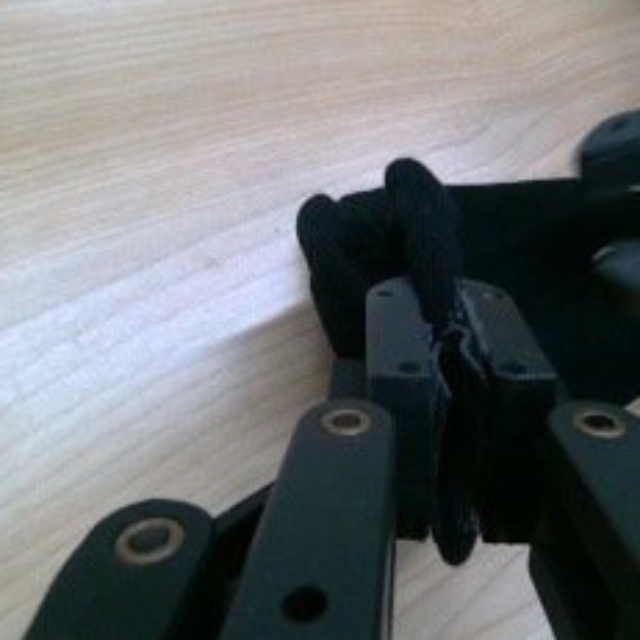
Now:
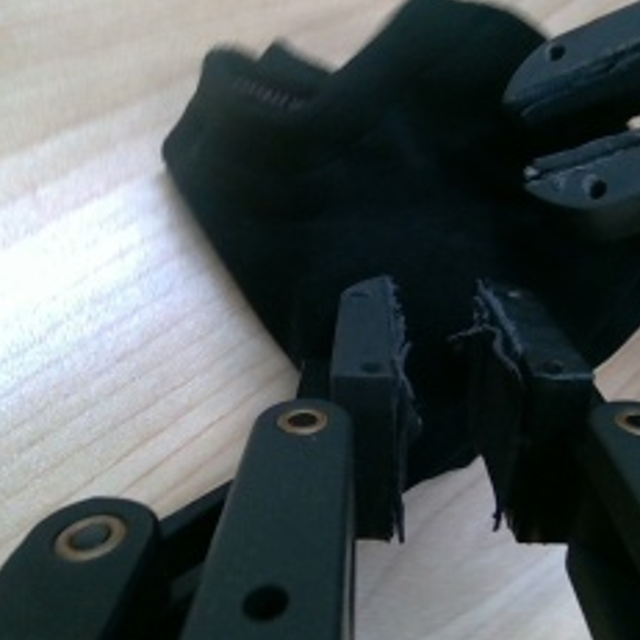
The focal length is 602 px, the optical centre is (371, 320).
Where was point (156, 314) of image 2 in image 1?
[166, 439]
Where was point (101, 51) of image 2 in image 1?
[136, 218]
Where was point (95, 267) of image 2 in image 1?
[119, 400]
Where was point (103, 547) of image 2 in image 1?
on the gripper
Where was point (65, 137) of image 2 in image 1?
[103, 291]
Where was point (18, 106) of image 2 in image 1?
[67, 266]
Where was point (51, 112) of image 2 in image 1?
[93, 270]
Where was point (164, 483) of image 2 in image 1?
hidden
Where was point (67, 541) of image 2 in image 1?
on the gripper
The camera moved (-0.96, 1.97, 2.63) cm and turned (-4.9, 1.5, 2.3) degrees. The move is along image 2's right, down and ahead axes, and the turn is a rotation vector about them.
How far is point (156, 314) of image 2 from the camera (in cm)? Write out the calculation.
In image 1: (166, 439)
Lens distortion: small
Corrected for the turn = (166, 439) rotated by (4.9, -1.5, -2.3) degrees = (155, 395)
Shift in y = 395 - 314 = 81 px
Pixels from centre = 395 - 320 = 75 px
Depth = (focal length * move down - pixels from centre * move ahead) / shift = (602 * 1.97 - 75 * 2.63) / 81 = (1185.94 - 197.25) / 81 = 988.69 / 81 = 12.2 cm
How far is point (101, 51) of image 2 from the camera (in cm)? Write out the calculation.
In image 1: (136, 218)
Lens distortion: small
Corrected for the turn = (136, 218) rotated by (4.9, -1.5, -2.3) degrees = (108, 173)
Shift in y = 173 - 51 = 122 px
Pixels from centre = 173 - 320 = -147 px
Depth = (focal length * move down - pixels from centre * move ahead) / shift = (602 * 1.97 - (-147) * 2.63) / 122 = (1185.94 - (-386.61)) / 122 = 1572.55 / 122 = 12.9 cm
